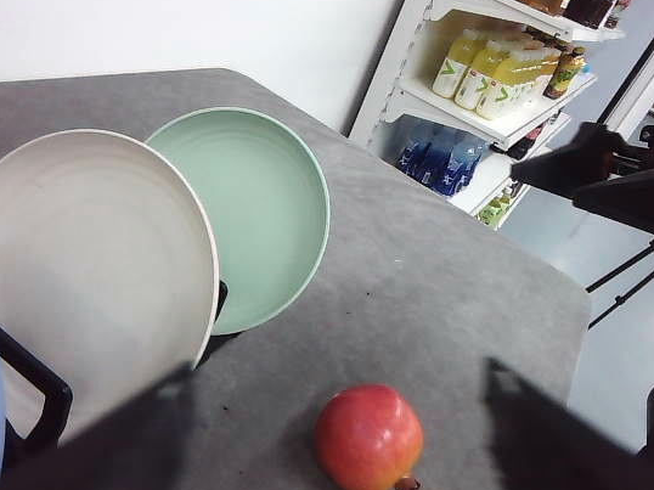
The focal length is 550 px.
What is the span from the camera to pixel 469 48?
163.0 centimetres

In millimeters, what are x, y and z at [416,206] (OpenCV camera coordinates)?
(147, -64, 900)

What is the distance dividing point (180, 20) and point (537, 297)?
731mm

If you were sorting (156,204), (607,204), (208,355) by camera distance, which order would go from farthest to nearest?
(208,355) → (156,204) → (607,204)

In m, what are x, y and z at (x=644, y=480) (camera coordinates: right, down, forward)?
(0.045, 0.033, 0.077)

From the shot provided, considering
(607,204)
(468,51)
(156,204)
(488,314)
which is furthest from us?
(468,51)

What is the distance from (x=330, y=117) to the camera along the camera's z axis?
164.9 centimetres

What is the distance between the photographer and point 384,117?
5.739ft

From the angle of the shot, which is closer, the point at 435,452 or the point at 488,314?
the point at 435,452

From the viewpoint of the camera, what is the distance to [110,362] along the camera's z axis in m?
0.38

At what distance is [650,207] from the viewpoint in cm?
28.4

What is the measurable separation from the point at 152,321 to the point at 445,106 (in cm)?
144.4

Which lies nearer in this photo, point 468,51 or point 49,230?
point 49,230

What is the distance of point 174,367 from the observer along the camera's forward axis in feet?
1.19

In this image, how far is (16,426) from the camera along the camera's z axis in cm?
36.1

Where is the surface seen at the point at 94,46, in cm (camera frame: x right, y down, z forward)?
(-34.7, -29.6, 83.8)

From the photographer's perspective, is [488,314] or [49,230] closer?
[49,230]

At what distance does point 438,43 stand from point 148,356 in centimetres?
159.7

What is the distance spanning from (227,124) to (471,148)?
1.49m

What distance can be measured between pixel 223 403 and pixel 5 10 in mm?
574

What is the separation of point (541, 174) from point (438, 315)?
328mm

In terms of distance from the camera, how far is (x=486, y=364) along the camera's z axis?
62.8 centimetres

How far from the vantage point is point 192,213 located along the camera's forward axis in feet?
1.19
